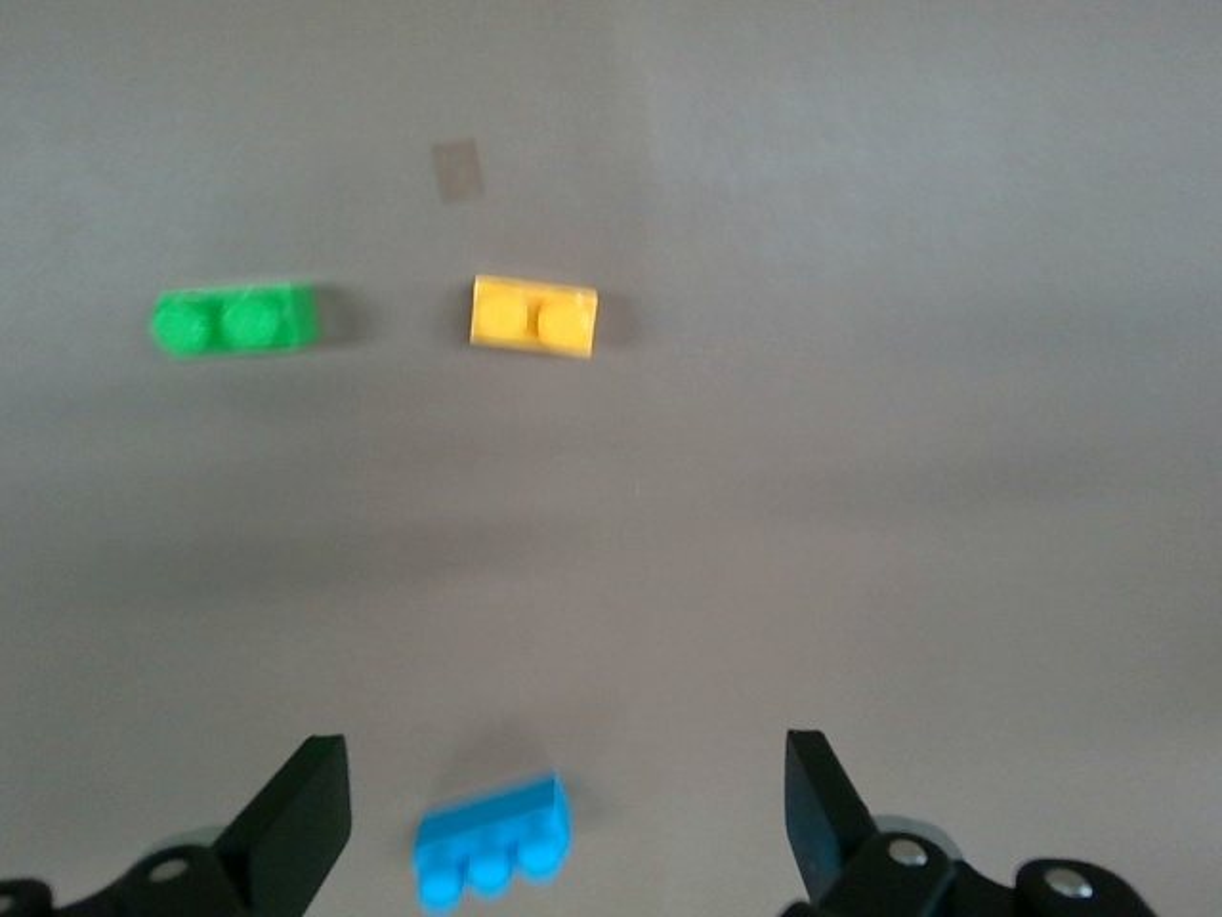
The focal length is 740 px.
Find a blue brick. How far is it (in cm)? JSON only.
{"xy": [495, 849], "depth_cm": 45.0}
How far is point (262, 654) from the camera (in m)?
0.45
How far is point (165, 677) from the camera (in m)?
0.45
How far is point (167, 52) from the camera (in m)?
0.37
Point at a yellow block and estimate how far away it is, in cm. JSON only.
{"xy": [533, 318], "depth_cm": 38.0}
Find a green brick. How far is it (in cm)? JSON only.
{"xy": [233, 321], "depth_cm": 35.1}
